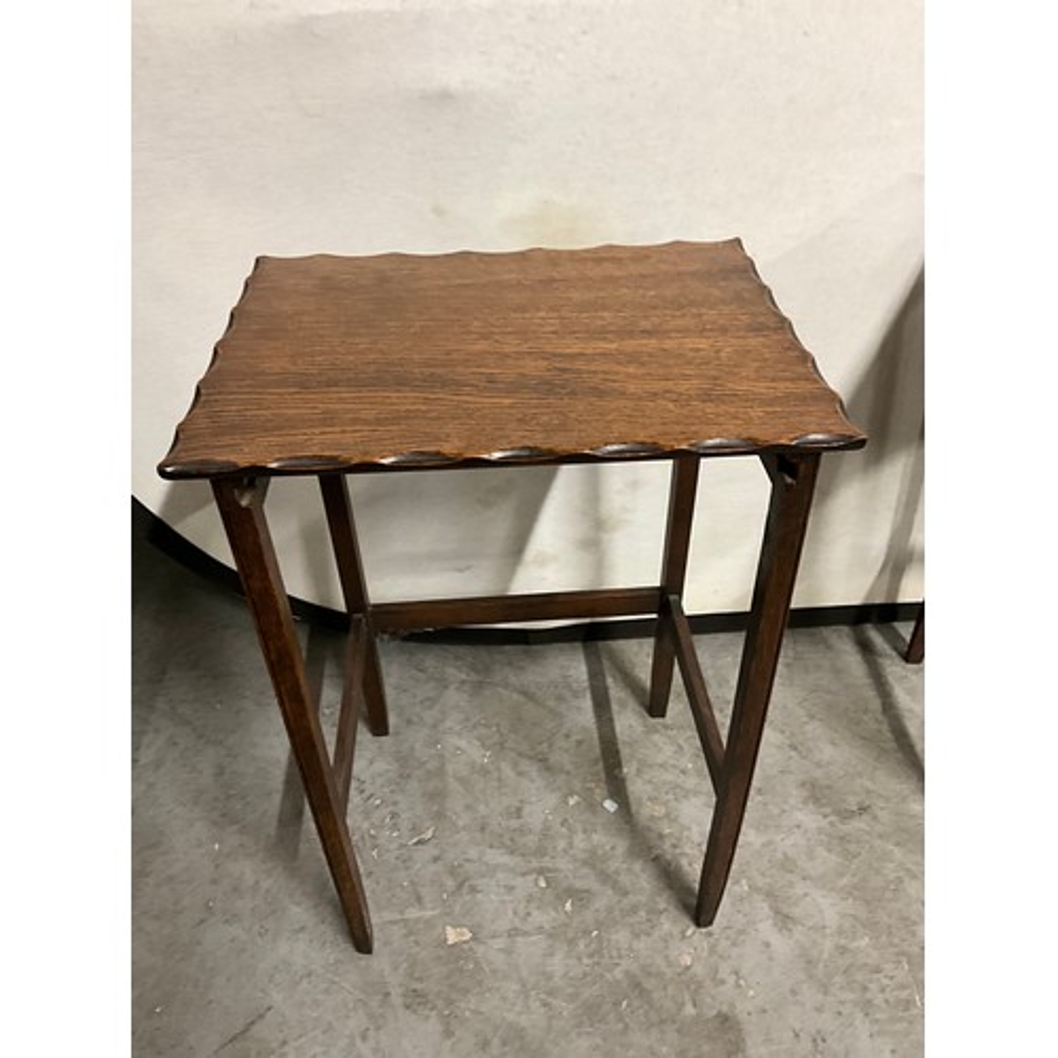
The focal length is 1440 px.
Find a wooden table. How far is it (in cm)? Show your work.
Position in the image: (489, 411)
Opposite edges: (159, 468), (864, 443)
Size in the image = sqrt((864 - 159)**2 + (468 - 443)**2) = 705 px
Real size ~ 48.5 cm
Depth = focal length * real size / size in the image = 1440 * 48.5 / 705 = 99.1 cm
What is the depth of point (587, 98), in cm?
116.6
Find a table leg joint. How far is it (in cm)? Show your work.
Position in the image: (697, 688)
Opposite edges: (671, 595), (718, 790)
Size in the image = sqrt((718 - 671)**2 + (790 - 595)**2) = 201 px
Real size ~ 17.0 cm
Depth = focal length * real size / size in the image = 1440 * 17.0 / 201 = 121.8 cm
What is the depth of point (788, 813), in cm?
134.7
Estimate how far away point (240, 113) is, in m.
1.168
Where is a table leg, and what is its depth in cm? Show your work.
Position in the image: (290, 690)
Opposite edges: (231, 483), (367, 949)
Size in the image = sqrt((367 - 231)**2 + (949 - 483)**2) = 485 px
Real size ~ 34.0 cm
Depth = focal length * real size / size in the image = 1440 * 34.0 / 485 = 100.9 cm
